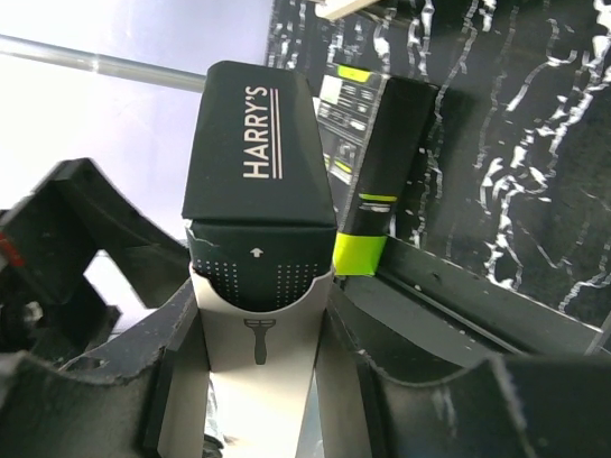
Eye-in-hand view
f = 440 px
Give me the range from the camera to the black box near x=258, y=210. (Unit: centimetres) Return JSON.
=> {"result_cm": 9.0}
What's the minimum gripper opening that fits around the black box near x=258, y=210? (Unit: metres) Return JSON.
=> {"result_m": 0.031}
